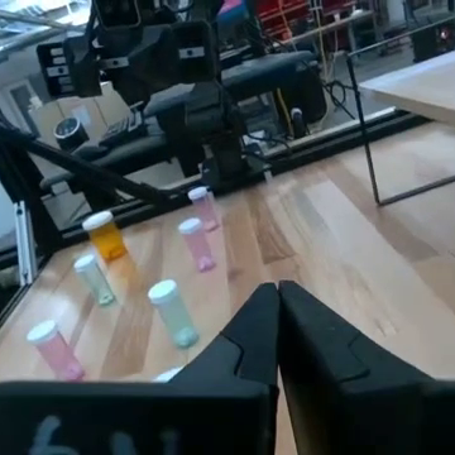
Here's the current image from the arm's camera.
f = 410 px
How far forward, along the gripper's axis, is the white cap near (162, 292) from the tips of the jaws? Approx. 220 mm.
How far forward, along the gripper's axis, is the small pink bottle near (190, 228) from the tips of the jaws? Approx. 350 mm.
For alignment with the small pink bottle near (190, 228), is a rightward move of the end effector required? (Y/N) N.
Relative to the hand, does the white cap near (162, 292) fall on the left or right? Left.
